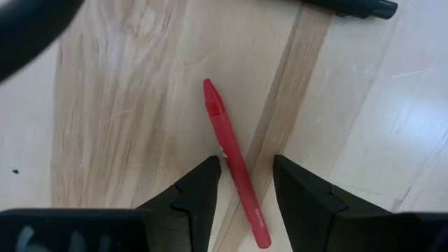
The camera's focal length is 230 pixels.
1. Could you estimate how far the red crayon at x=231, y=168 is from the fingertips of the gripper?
21 mm
